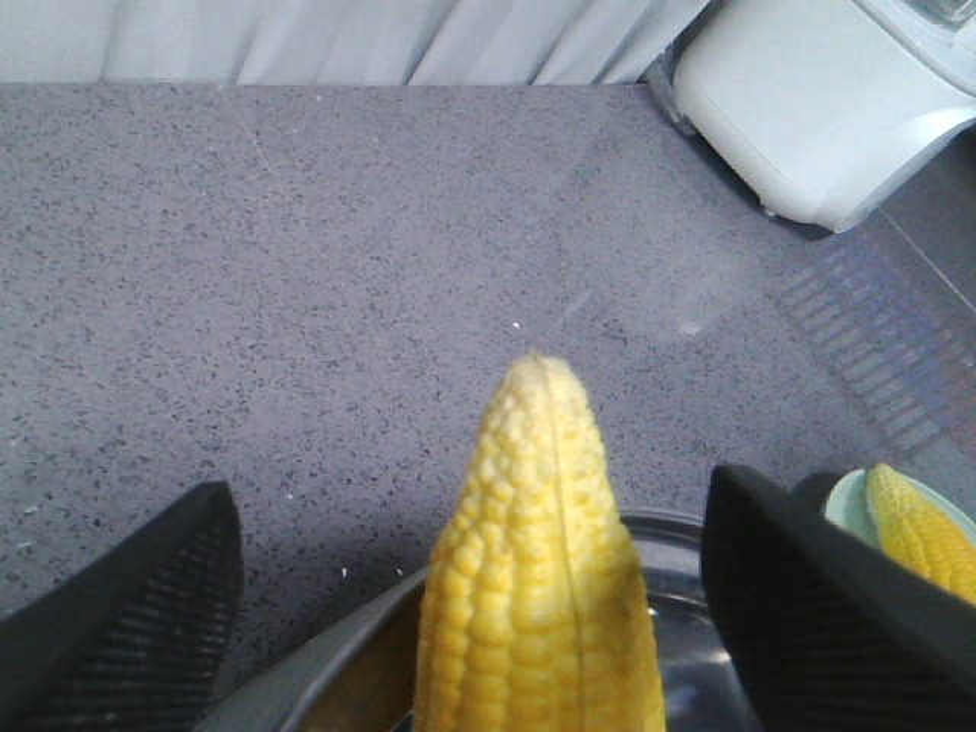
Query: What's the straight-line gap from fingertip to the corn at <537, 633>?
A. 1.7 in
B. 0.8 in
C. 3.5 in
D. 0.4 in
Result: B. 0.8 in
